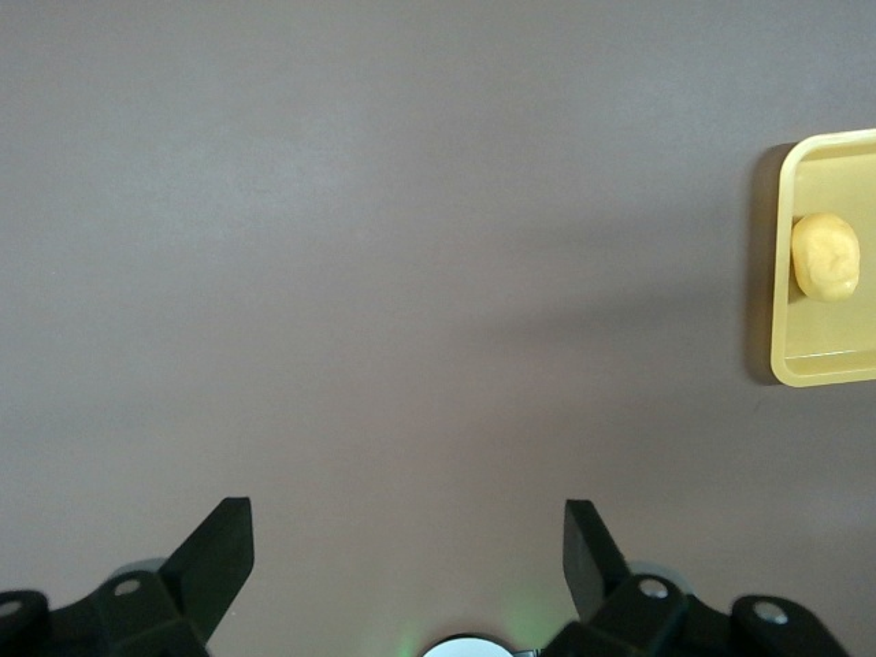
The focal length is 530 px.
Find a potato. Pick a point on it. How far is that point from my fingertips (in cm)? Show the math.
Where the fingertips would meet: at (408, 534), depth ≈ 16.4 cm
Potato: at (826, 258), depth ≈ 52.3 cm
Forward = object depth - fingertip depth = 52.3 - 16.4 = 35.9 cm
Right of the fingertips ≈ 39.2 cm
Down from the fingertips ≈ -13.8 cm
Straight-line distance = √(forward² + right² + down²) = √(35.9² + 39.2² + (-13.8)²) = 54.9 cm
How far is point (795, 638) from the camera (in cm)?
9.0
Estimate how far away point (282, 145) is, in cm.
52.8
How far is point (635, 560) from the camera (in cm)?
64.2
